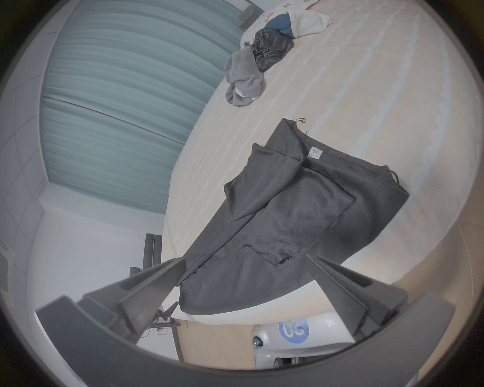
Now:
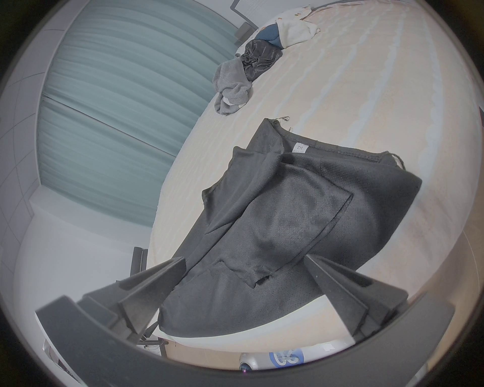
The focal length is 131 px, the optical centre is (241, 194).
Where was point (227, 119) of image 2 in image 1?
[240, 111]
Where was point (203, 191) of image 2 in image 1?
[225, 185]
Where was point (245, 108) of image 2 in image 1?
[259, 102]
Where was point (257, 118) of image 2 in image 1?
[273, 114]
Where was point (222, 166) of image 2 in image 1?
[241, 160]
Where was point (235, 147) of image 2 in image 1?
[254, 144]
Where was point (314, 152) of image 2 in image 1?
[328, 158]
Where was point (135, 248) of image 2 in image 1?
[147, 234]
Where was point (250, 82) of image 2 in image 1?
[262, 73]
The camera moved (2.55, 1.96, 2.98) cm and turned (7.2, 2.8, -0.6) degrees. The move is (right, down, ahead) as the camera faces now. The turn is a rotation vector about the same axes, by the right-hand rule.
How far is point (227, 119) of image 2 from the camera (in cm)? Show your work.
Match in image 1: (240, 111)
Lens distortion: too large to triangulate
Depth by eye ≈ 39.8 cm
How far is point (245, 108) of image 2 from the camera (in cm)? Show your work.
Match in image 1: (259, 102)
Lens distortion: too large to triangulate
Depth by eye ≈ 31.8 cm
